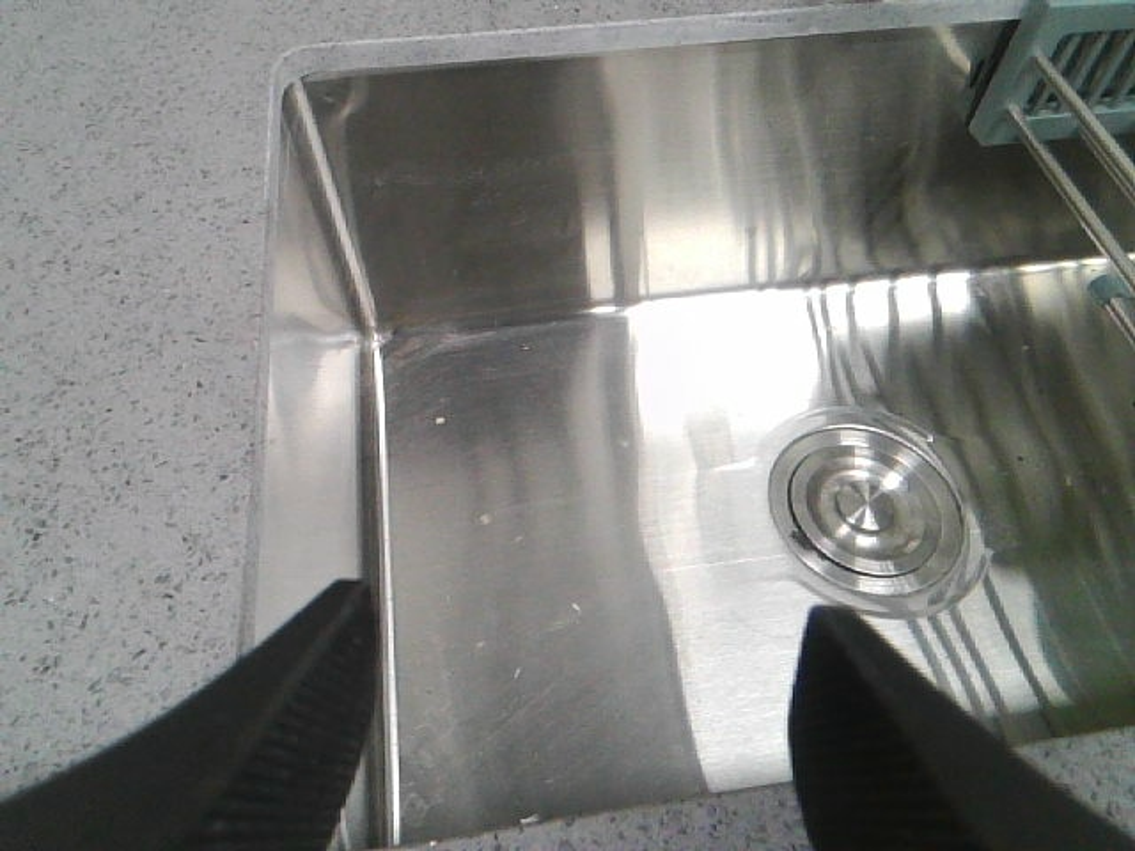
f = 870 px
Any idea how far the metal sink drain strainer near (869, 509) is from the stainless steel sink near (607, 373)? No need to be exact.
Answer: 0.17 m
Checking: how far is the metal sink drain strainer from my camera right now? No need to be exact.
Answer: 0.51 m
